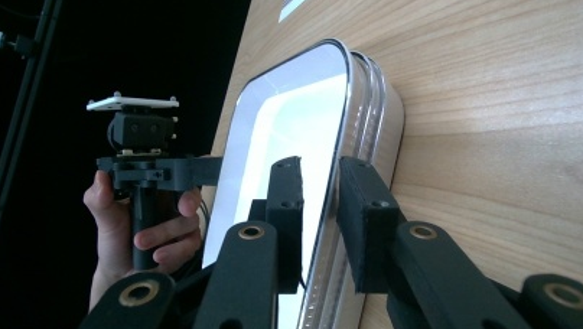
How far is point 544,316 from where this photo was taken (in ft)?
0.157

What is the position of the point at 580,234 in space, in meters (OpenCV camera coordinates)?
(0.068, 0.016, 0.073)

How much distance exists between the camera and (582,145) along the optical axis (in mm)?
76

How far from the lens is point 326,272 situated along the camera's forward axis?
9.2cm

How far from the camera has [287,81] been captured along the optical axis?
0.198 meters

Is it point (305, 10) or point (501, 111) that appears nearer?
point (501, 111)

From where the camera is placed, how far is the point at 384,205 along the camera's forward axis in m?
0.069

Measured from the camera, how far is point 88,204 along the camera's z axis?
0.856 feet

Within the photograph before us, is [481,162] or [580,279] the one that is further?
[481,162]

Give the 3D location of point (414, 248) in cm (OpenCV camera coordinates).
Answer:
(2.4, 1.7, 6.1)

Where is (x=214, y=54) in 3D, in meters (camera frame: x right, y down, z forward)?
(-0.256, -0.367, 1.040)

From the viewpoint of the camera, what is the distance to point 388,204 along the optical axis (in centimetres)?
6.8

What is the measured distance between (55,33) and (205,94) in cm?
41.5

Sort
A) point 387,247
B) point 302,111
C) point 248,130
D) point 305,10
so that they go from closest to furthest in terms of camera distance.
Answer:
point 387,247, point 302,111, point 248,130, point 305,10

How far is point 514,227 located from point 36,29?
1.092m

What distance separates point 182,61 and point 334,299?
1038 millimetres

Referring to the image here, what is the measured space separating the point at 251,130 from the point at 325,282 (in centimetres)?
16.3

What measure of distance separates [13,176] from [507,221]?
39.45 inches

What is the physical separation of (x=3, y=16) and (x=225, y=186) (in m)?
0.979

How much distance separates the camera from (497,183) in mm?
92

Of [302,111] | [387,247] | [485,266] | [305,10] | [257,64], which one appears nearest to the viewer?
[387,247]

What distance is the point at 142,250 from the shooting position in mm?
285

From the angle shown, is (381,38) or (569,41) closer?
(569,41)
